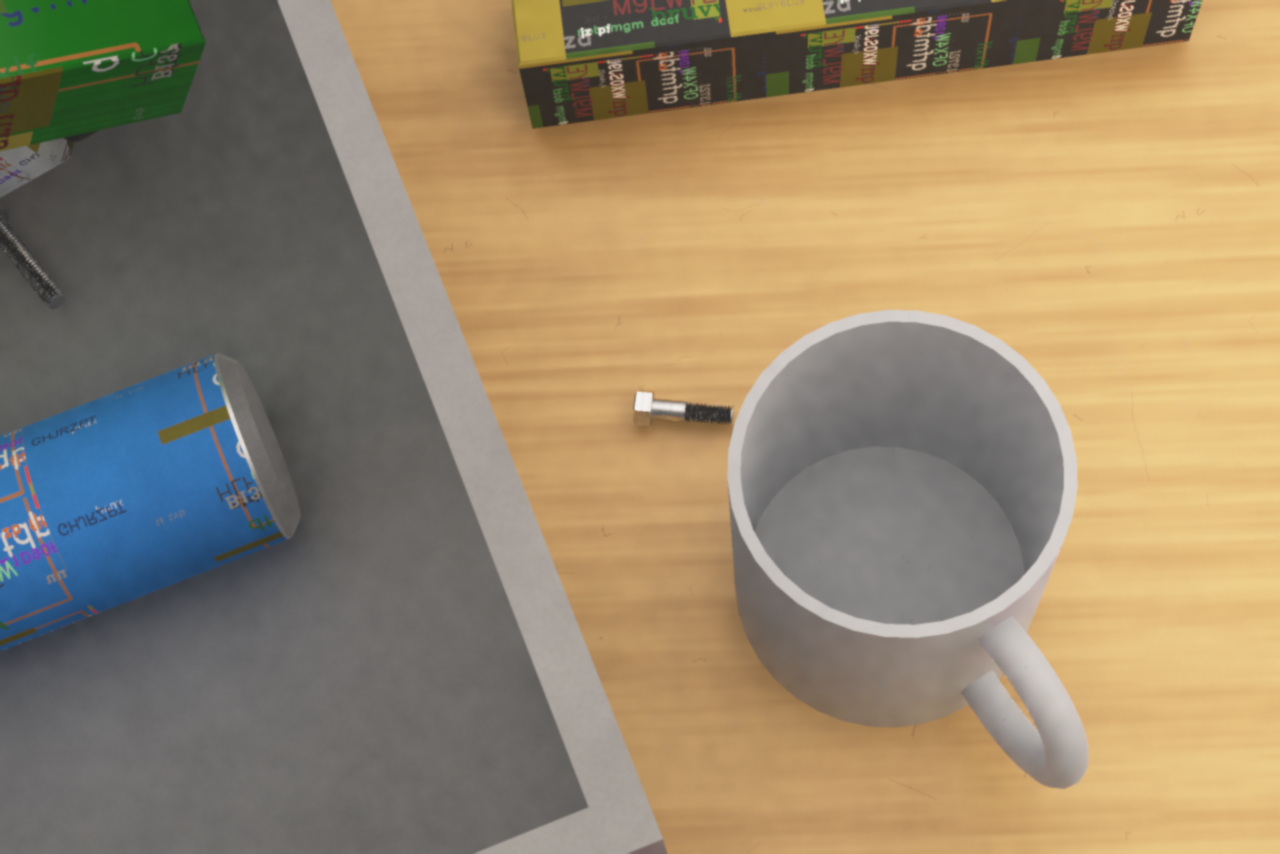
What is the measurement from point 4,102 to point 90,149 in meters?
0.125

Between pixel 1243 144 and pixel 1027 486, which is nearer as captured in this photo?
pixel 1027 486

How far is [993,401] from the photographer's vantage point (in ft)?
1.748

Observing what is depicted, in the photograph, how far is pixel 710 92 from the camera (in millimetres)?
630

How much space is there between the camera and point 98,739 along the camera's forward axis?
57.7 cm

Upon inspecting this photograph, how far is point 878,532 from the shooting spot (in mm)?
583

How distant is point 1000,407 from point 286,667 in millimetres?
203

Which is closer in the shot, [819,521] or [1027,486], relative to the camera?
[1027,486]

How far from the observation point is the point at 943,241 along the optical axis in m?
0.617

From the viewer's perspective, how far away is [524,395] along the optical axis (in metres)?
0.608

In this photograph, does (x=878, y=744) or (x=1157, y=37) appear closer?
(x=878, y=744)

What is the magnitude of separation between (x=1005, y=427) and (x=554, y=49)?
6.66 inches

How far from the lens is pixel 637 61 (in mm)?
609

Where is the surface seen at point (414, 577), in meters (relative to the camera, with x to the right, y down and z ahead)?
(-0.062, 0.041, 0.588)

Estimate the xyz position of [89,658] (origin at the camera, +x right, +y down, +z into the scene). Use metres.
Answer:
(-0.150, 0.063, 0.585)

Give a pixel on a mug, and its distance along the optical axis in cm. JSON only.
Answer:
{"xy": [907, 529], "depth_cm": 58.3}

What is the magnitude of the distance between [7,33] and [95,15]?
0.071 feet

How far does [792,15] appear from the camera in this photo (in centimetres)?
60.3
